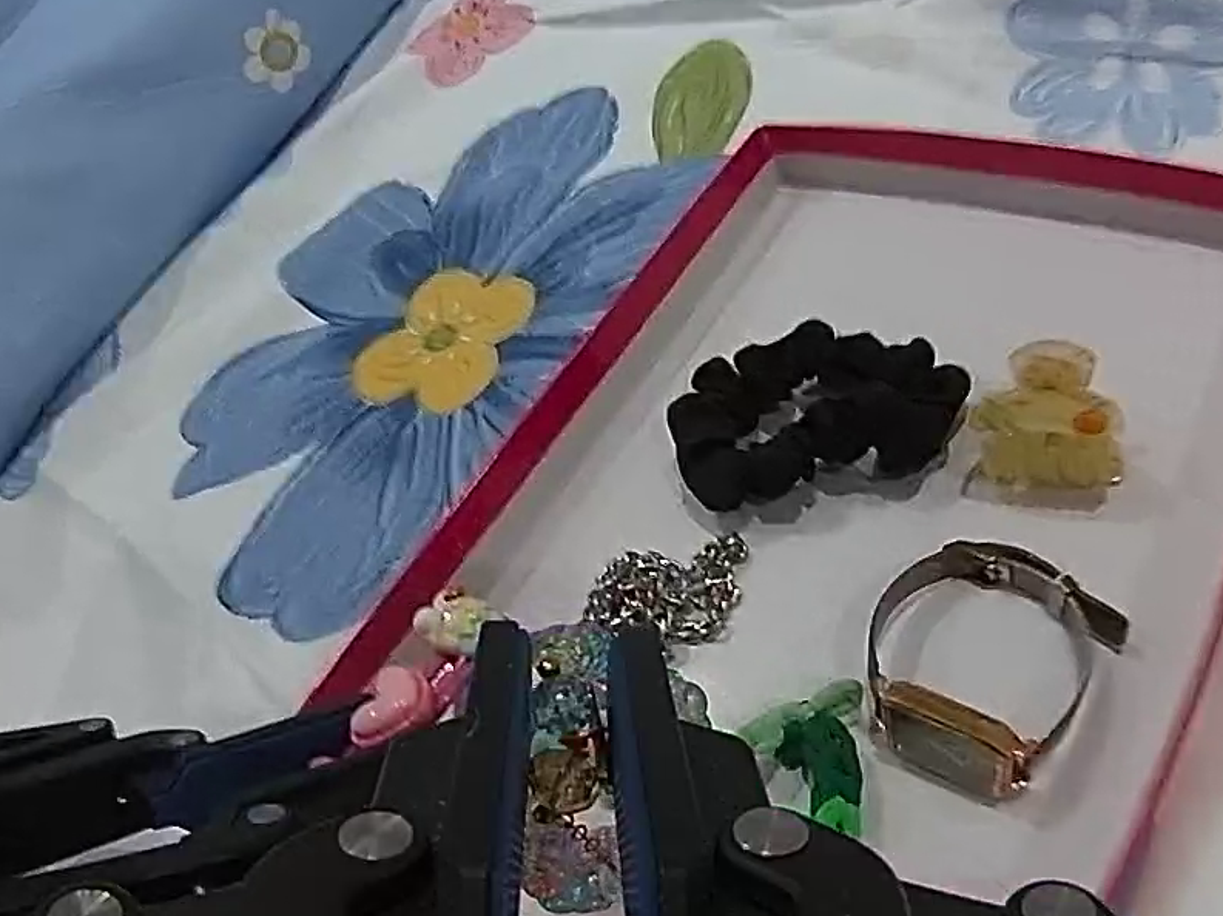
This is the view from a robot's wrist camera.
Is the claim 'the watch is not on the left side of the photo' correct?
Yes
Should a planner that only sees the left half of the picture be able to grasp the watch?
No
